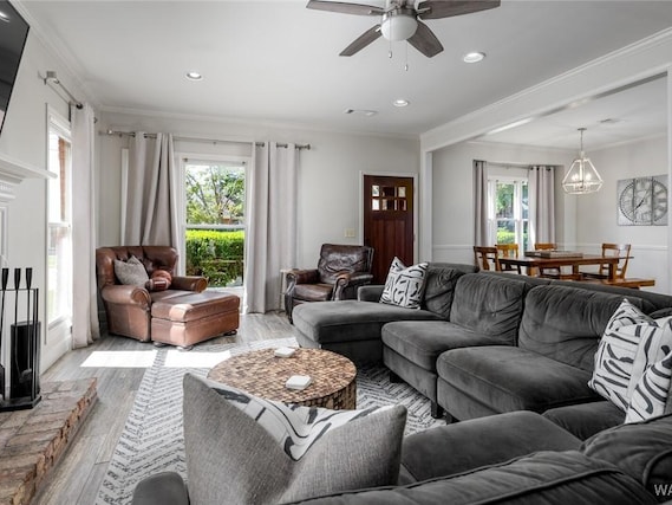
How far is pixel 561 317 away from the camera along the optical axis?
2.29 meters

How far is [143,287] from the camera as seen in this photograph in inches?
166

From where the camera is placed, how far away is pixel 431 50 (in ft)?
8.95

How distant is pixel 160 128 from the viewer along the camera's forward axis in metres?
5.29

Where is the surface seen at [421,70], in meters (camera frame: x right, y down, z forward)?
(0.82, -1.76, 3.90)

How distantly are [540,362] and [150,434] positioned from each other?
7.12 ft

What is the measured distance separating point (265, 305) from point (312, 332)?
265 centimetres

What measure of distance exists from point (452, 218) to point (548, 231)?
2062mm

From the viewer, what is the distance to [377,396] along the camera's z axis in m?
2.80

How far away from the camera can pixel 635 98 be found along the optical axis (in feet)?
15.5

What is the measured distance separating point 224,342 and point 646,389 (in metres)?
3.73

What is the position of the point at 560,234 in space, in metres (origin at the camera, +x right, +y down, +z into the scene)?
(4.21, -0.33, 7.60)

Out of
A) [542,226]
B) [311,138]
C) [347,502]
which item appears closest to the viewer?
[347,502]

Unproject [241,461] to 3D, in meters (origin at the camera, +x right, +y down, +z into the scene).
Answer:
(-0.15, 0.34, 0.65)

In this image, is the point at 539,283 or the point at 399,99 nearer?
the point at 539,283

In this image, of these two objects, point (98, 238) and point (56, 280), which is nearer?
point (56, 280)

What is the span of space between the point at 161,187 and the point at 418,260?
3.95 meters

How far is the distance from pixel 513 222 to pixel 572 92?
3693 millimetres

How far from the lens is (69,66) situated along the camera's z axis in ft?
12.1

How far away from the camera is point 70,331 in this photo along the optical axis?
155 inches

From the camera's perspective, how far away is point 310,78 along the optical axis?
4.09m

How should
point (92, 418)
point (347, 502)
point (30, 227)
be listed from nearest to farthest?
point (347, 502) < point (92, 418) < point (30, 227)

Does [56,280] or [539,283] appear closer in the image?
[539,283]
